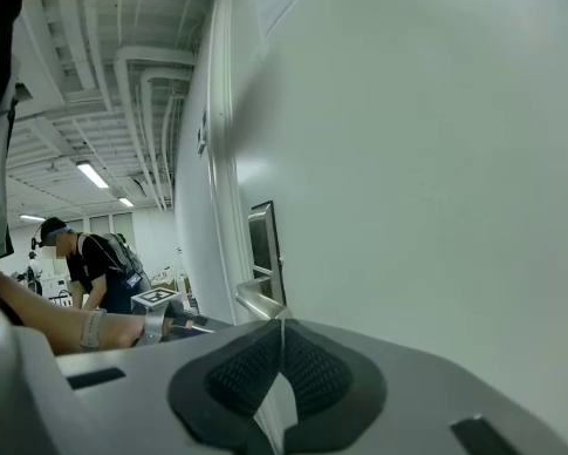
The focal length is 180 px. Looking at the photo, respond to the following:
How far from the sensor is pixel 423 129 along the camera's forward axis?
0.292ft

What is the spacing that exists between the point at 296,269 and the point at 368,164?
14.9 cm

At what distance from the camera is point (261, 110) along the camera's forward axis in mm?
250

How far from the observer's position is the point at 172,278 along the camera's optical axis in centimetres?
291.7

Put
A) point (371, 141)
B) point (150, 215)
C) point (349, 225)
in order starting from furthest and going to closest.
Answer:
point (150, 215), point (349, 225), point (371, 141)

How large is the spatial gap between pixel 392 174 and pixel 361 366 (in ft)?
0.393

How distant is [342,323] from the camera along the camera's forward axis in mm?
165

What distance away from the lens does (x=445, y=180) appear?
8.4 centimetres

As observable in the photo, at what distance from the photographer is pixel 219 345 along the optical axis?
0.220ft

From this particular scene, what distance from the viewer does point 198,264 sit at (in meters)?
1.087

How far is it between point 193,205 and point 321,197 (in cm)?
94.2

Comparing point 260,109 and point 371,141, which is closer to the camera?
point 371,141

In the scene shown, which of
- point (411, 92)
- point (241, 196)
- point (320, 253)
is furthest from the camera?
point (241, 196)

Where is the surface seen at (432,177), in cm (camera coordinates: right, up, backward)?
(9.3, 3.3, -9.0)

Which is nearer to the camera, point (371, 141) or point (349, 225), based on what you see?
point (371, 141)

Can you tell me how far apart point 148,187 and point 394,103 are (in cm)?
448.1

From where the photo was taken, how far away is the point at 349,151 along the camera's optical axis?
14.0cm

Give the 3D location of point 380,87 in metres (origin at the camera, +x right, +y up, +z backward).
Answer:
(0.072, 0.108, -0.106)

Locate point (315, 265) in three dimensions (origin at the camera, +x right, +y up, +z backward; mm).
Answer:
(36, -43, -193)

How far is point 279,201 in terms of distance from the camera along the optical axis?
24.0cm

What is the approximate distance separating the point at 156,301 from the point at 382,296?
306mm

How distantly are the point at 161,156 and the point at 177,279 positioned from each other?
1.955 m

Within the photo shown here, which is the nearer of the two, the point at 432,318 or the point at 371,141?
the point at 432,318
